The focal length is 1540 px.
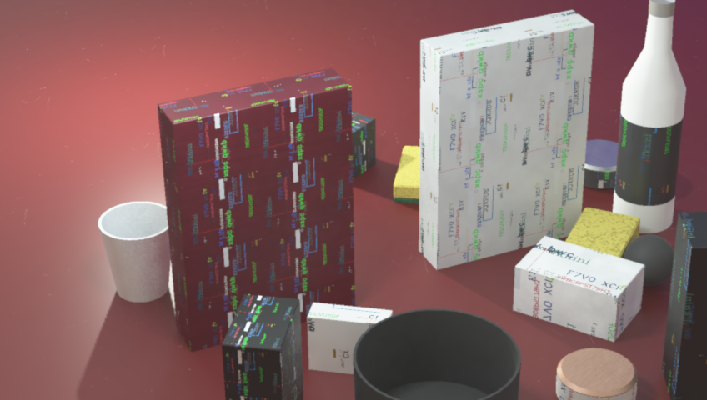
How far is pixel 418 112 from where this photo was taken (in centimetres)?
224.0

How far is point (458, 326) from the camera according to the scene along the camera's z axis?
5.356ft

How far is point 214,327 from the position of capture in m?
1.73

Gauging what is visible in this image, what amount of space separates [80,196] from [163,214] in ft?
0.84

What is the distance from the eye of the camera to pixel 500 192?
1.86 meters

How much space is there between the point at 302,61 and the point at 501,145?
0.65m

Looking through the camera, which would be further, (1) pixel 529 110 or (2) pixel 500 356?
(1) pixel 529 110

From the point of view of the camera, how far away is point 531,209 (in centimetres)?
188.9

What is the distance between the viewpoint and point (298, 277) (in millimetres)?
1746

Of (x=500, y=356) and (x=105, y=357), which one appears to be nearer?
(x=500, y=356)

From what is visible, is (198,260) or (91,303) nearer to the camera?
(198,260)

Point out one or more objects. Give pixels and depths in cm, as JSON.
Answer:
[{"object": "can", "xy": [596, 376], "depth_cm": 162.3}, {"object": "cup", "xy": [137, 257], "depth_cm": 177.8}]

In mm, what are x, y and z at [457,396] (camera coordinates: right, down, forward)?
(111, 210, 1648)

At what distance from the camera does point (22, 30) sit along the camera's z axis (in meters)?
2.52

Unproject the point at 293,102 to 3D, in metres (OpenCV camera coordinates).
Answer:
(-0.063, -0.103, 1.637)

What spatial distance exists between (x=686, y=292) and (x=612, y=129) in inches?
26.00

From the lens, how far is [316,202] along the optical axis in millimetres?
1709

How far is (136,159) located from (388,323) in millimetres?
639
